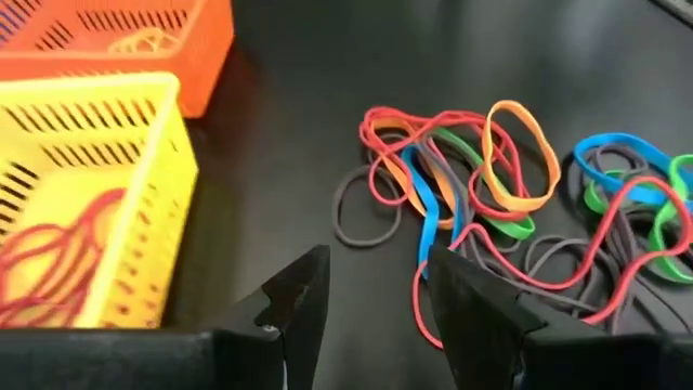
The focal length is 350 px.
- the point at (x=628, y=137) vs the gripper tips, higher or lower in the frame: Higher.
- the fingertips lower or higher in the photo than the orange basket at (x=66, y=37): Lower.
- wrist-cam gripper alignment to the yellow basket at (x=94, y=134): Left 5.7 inches, then up 1.0 inches.
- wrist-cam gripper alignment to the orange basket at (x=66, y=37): Left 8.8 inches, then up 3.2 inches.
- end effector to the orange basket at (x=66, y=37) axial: 7.4 inches.
